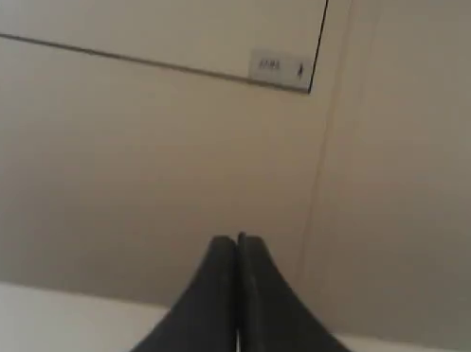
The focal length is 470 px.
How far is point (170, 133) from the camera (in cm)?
80.5
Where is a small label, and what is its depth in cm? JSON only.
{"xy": [274, 67], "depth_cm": 79.7}
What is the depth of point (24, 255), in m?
0.808
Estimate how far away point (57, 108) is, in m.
0.798
